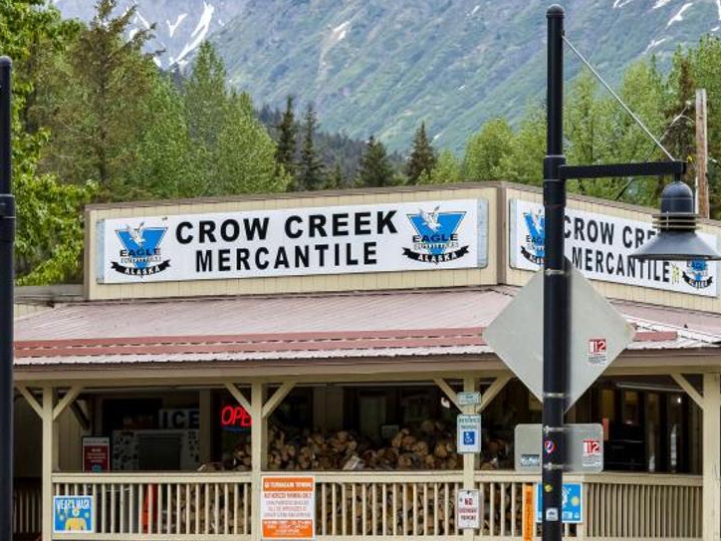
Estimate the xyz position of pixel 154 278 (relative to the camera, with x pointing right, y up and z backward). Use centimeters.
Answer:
(-279, -11, -3403)

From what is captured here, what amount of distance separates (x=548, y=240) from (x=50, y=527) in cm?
1593

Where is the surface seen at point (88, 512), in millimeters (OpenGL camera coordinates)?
(-3366, -2992, -31005)

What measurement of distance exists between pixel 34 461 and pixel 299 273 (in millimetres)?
5074

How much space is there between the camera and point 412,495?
2905 cm

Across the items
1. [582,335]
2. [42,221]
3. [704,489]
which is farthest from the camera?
[42,221]

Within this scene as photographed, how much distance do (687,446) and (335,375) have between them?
7.56 meters

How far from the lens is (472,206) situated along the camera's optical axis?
103ft

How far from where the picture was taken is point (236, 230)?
3341 cm

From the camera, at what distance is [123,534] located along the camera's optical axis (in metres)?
30.8

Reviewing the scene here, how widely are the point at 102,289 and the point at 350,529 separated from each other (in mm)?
6862

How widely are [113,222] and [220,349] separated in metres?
5.65

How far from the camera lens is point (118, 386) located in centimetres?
3171

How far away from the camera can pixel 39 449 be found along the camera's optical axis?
35.1 metres

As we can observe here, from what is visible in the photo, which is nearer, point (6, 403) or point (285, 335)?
point (6, 403)

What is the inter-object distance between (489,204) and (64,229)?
61.1ft

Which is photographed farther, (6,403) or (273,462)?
(273,462)

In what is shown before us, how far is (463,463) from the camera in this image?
28.6 m

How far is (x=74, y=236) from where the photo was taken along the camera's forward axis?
175ft

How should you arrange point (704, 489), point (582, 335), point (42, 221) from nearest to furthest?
1. point (582, 335)
2. point (704, 489)
3. point (42, 221)

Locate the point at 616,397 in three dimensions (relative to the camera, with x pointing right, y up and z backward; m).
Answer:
(3.33, -1.64, -32.36)

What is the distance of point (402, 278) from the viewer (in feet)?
105

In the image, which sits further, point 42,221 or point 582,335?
point 42,221
